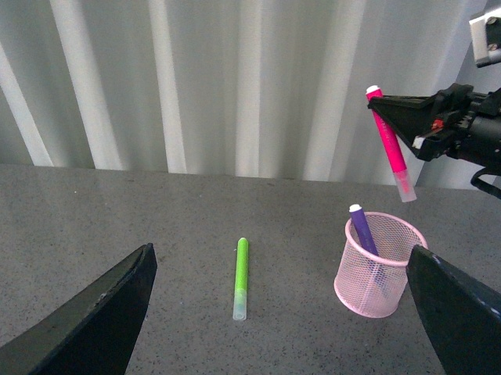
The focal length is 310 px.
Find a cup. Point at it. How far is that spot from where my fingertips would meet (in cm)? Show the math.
Where the fingertips would meet: at (278, 257), depth ~ 10.2 cm
Cup: at (369, 281), depth ~ 34.9 cm
Ahead = object depth - fingertip depth = 34.9 - 10.2 = 24.7 cm
Right of the fingertips ~ 12.5 cm
Down from the fingertips ~ 7.9 cm
Distance = sqrt(ahead**2 + right**2 + down**2) = sqrt(24.7**2 + 12.5**2 + 7.9**2) = 28.8 cm
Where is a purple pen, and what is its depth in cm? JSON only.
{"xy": [358, 220], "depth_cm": 36.6}
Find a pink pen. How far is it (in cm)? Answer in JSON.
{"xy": [404, 183], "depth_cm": 31.9}
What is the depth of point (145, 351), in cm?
32.9
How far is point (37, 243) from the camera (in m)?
0.467
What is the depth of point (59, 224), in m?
0.506
